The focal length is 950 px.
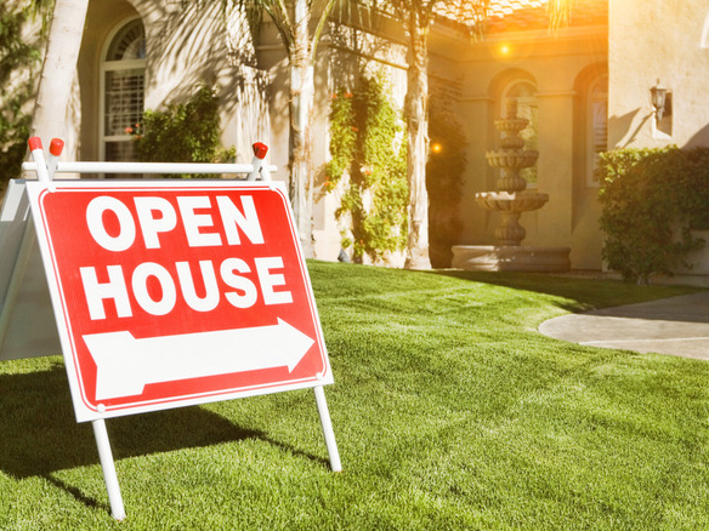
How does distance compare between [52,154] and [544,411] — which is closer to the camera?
[52,154]

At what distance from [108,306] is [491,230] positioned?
1535 centimetres

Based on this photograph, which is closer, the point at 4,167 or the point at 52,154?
the point at 52,154

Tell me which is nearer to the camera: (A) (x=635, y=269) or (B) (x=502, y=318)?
(B) (x=502, y=318)

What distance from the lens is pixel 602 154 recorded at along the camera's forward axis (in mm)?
14725

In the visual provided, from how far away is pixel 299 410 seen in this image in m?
4.89

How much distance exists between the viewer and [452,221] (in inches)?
725

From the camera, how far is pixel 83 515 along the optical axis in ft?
11.1

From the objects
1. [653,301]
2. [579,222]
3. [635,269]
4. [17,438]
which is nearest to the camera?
[17,438]

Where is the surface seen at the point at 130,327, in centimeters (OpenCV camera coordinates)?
(-82, 23, 350)

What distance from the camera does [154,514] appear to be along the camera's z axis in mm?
3395

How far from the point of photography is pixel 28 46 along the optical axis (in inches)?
643

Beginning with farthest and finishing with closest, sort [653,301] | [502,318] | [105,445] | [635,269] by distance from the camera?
1. [635,269]
2. [653,301]
3. [502,318]
4. [105,445]

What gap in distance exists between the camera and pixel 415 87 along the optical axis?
14.6m

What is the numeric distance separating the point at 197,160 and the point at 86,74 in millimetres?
3478

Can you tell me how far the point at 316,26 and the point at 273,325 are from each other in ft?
37.9

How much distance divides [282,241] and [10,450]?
1.50 meters

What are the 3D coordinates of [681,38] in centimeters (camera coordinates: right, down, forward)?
(494, -344, 1426)

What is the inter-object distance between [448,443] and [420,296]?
17.8 feet

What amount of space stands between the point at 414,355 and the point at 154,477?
2480mm

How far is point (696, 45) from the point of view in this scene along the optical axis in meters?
14.2

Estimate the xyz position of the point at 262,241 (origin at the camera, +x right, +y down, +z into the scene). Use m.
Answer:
(-0.38, -0.10, 3.90)

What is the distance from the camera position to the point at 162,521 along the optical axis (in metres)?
3.33
